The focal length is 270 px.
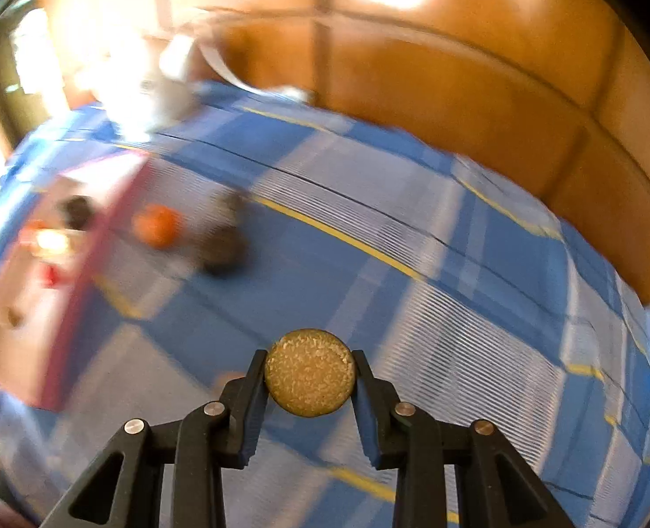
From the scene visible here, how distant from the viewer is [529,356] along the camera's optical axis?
17.8cm

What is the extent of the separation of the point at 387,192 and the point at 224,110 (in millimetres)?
313

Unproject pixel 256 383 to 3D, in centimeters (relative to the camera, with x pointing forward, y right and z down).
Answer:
(8.8, -2.4, 4.3)

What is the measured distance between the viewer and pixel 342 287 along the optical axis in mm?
205

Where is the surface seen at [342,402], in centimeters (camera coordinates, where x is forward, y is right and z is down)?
(9.3, 0.7, 5.2)

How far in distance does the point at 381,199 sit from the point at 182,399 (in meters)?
0.245

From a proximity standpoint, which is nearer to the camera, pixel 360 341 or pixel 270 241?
pixel 360 341

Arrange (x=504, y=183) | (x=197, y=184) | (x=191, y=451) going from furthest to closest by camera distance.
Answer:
(x=504, y=183)
(x=197, y=184)
(x=191, y=451)

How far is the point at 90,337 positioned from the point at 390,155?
369 millimetres

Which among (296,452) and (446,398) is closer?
(296,452)

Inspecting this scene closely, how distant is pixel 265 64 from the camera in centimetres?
37.2

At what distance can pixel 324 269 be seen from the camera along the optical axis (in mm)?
214

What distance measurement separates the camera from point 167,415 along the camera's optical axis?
0.137 m

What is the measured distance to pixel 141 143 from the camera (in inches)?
12.83

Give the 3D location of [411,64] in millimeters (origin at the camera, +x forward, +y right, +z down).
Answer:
(283, 121, -274)

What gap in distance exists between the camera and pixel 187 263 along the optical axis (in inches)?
8.15

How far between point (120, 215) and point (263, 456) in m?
0.265

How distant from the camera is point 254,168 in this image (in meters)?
0.280

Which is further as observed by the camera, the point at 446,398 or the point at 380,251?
the point at 380,251

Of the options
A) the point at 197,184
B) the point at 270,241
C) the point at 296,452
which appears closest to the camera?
the point at 296,452

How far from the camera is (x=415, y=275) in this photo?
0.216m

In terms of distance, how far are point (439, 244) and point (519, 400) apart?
158 mm

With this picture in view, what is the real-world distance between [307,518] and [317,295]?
15.8cm
